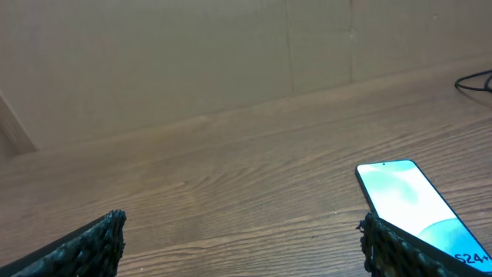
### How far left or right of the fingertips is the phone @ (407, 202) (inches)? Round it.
Should be 7 inches to the right.

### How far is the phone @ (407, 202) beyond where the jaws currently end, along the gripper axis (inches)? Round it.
Approximately 6 inches.

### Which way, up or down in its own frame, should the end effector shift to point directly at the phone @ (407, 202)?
Go down.

